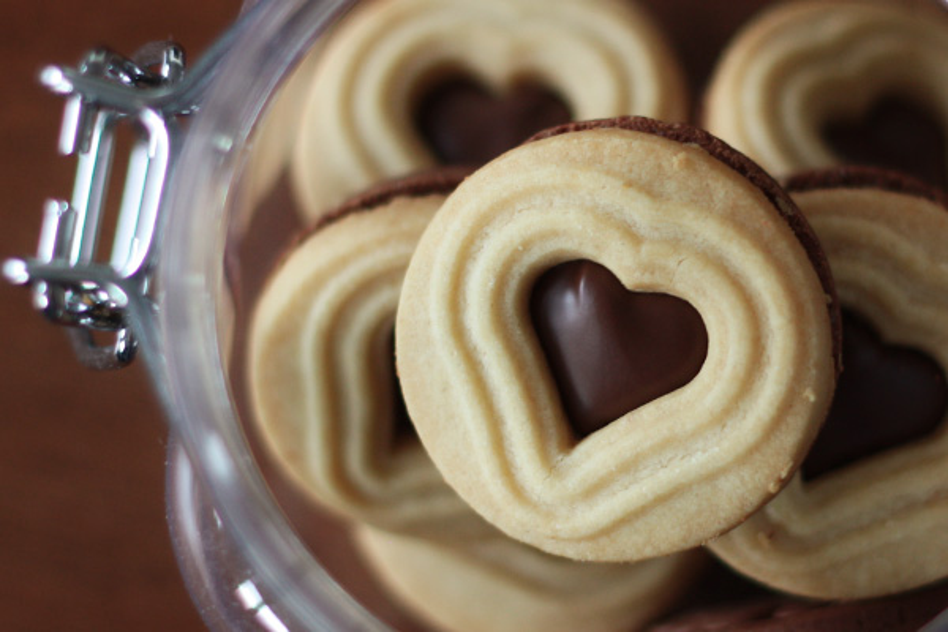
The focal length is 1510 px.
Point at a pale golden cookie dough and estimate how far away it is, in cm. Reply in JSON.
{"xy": [648, 252], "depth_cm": 16.6}
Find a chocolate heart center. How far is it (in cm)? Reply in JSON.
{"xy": [612, 342], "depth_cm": 17.2}
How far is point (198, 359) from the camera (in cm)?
18.3
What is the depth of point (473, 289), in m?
0.175
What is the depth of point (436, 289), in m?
0.176
